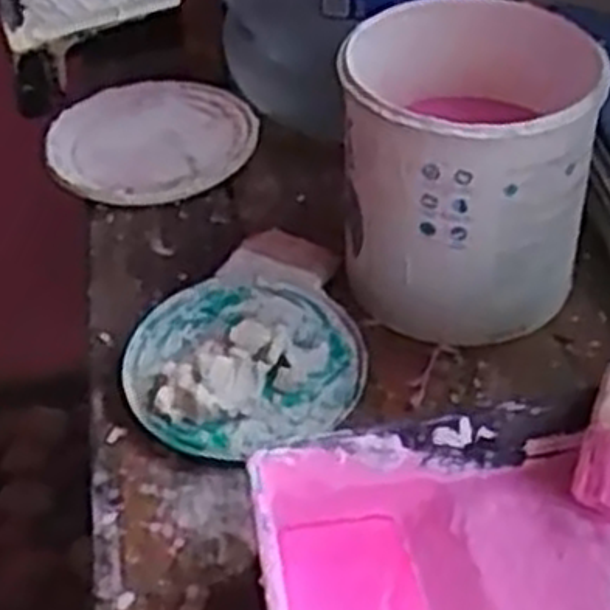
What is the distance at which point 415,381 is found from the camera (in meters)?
0.786

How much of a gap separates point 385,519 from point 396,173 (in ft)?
0.734

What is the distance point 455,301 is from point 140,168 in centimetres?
32.7

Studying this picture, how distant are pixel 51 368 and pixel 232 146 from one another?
748mm

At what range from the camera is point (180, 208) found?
0.945 metres

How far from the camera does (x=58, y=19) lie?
1186 mm

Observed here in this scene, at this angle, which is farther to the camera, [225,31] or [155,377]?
[225,31]

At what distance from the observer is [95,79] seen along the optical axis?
1.135 metres

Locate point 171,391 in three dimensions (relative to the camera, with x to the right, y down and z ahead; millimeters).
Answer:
(-86, 56, 757)

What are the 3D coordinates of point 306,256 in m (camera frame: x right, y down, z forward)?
(0.002, -0.037, 0.880)

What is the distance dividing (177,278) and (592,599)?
405 mm

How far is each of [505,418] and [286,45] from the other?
0.440 meters

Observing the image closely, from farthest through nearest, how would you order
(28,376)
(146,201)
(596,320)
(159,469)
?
1. (28,376)
2. (146,201)
3. (596,320)
4. (159,469)

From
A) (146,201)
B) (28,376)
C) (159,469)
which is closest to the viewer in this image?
(159,469)

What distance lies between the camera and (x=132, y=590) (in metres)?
0.678

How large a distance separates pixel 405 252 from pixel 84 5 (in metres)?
0.581

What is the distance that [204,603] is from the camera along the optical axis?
0.667m

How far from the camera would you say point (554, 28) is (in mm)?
797

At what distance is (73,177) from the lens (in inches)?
38.39

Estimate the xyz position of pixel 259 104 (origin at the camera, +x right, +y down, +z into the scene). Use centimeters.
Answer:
(-3.9, -17.8, 102.5)

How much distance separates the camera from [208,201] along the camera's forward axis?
95.2 centimetres

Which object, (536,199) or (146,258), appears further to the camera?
(146,258)
